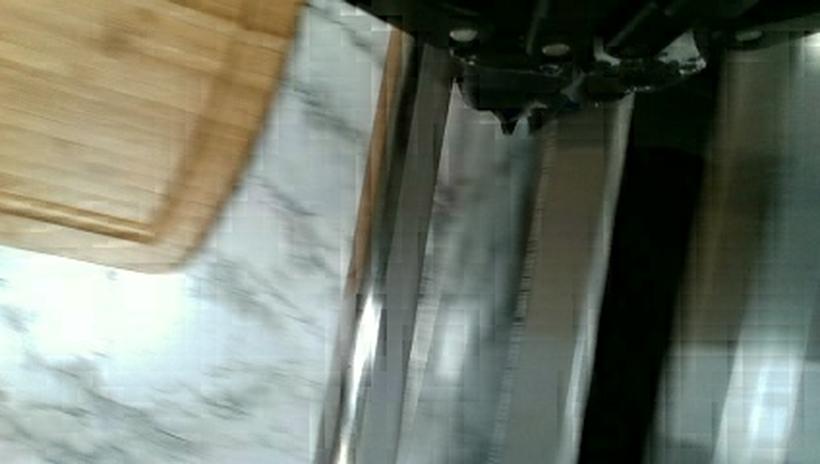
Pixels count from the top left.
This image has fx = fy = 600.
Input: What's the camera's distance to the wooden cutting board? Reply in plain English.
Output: The estimated depth of the wooden cutting board from the camera is 0.290m.
